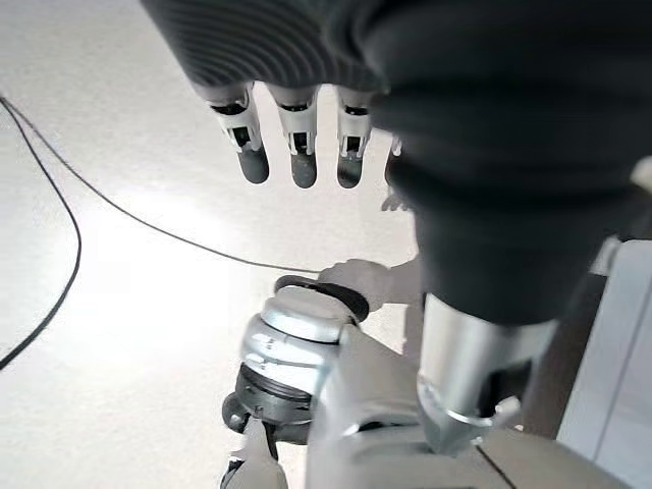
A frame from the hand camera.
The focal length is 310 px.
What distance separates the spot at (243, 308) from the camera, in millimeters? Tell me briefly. Estimated at 612 mm.
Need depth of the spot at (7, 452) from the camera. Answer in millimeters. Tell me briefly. Looks like 580 mm.
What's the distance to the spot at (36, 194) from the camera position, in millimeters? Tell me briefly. Looks like 575 mm.
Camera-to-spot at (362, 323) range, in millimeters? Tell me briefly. Maybe 671 mm.
